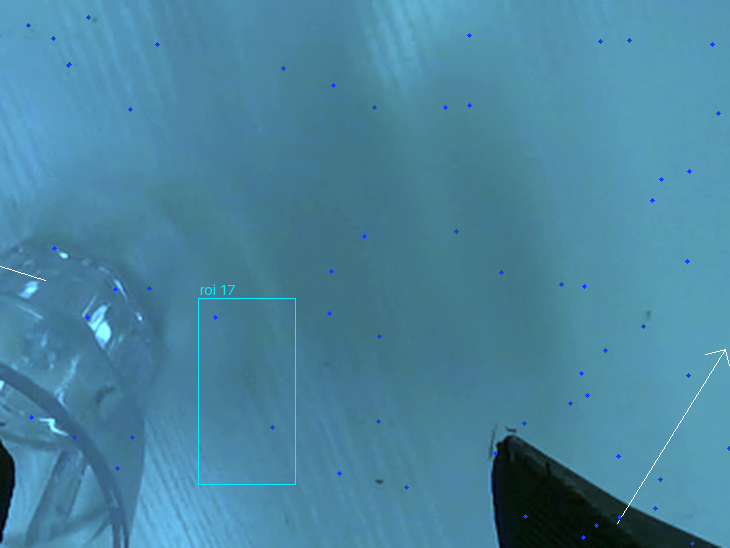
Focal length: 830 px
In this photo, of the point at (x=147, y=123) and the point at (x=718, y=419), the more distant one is the point at (x=718, y=419).
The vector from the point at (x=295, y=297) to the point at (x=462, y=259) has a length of 48 millimetres.
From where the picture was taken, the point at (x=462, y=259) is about 238 millimetres away.
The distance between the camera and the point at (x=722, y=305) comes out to 246 millimetres.
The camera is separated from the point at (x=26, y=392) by 242 millimetres.
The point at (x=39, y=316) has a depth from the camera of 235 millimetres.
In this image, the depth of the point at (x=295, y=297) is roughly 238 millimetres.
